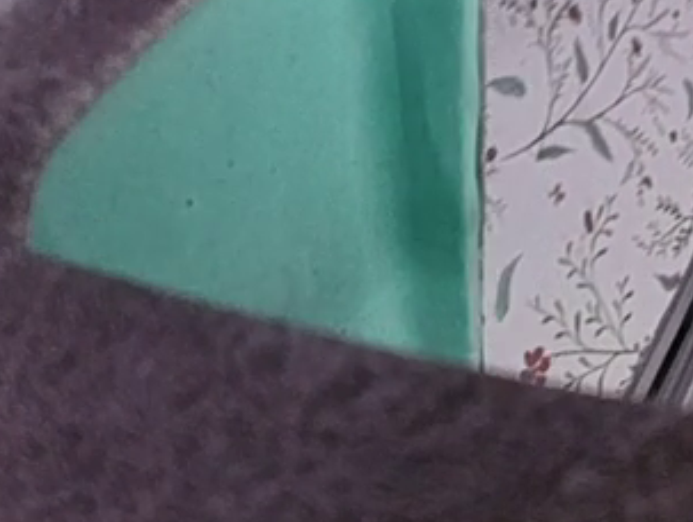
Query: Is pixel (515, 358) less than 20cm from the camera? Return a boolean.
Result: False
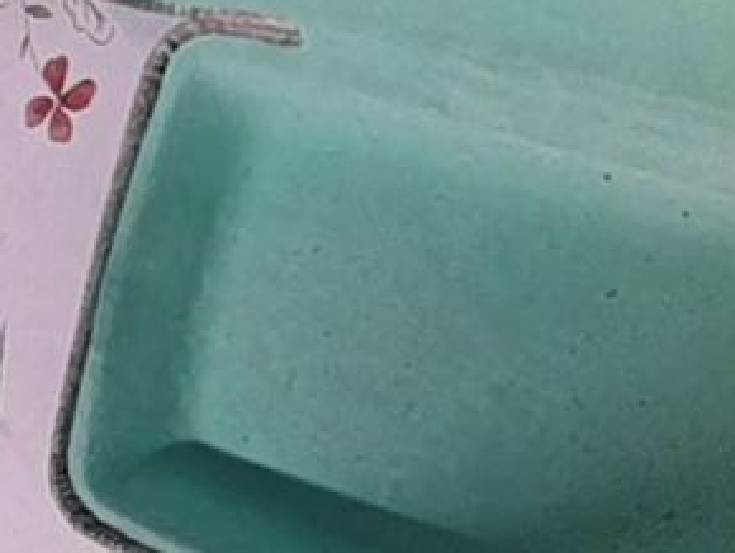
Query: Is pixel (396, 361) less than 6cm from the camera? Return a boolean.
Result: False
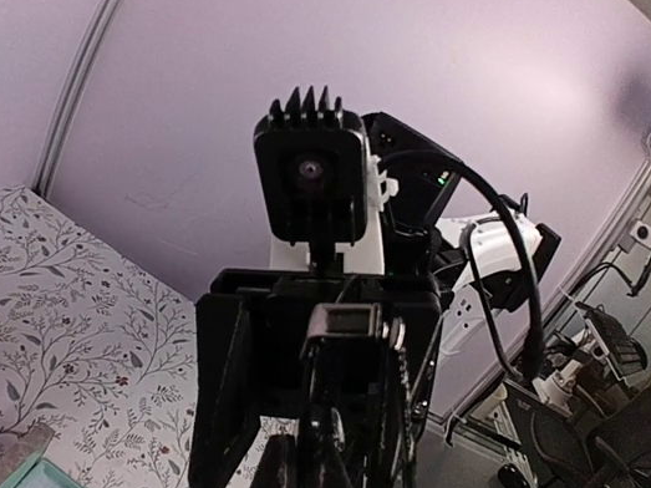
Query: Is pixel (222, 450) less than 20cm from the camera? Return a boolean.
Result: True
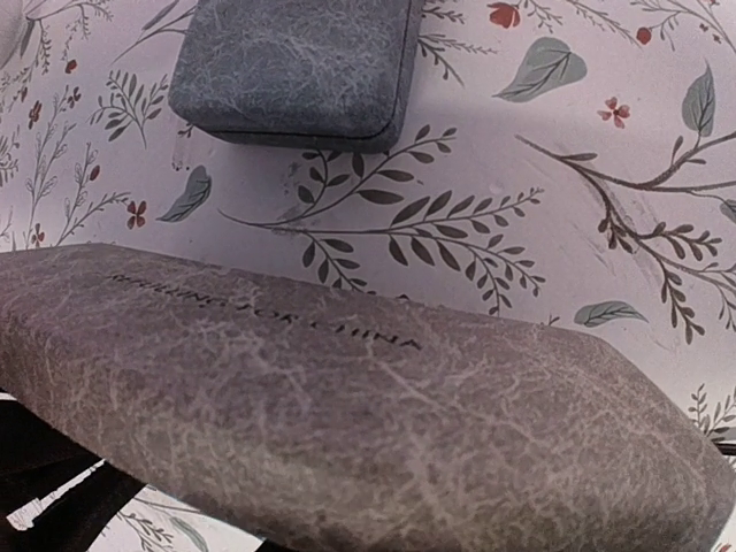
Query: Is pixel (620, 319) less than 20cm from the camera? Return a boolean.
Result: True
